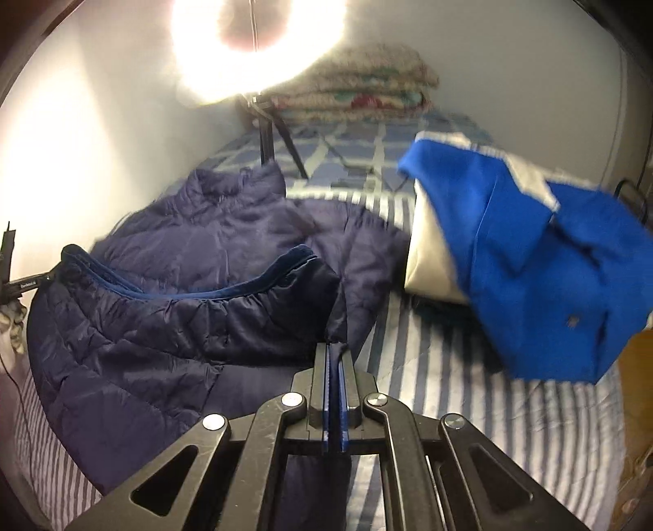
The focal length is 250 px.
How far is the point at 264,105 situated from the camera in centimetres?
36.7

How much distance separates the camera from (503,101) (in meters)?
0.856

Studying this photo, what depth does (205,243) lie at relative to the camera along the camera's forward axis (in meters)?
0.290

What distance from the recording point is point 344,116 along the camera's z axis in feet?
2.770

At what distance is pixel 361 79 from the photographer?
0.722m

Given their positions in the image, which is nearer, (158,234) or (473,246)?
(473,246)

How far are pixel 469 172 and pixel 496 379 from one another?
0.192 meters

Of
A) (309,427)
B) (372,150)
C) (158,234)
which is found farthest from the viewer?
(372,150)

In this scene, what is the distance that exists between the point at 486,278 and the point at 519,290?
29mm

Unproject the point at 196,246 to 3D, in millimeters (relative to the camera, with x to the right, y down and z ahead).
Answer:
(-169, -37, 289)

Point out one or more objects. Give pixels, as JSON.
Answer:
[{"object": "jacket", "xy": [184, 327]}]

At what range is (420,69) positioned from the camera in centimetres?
63.3

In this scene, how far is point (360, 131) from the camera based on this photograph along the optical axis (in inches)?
27.96

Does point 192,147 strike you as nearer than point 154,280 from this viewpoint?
No

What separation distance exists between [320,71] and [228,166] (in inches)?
20.46

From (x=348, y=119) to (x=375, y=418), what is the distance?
102.0 centimetres

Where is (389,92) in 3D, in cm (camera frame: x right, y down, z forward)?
(22.5, -68.4, 73.8)

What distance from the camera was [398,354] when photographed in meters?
0.212
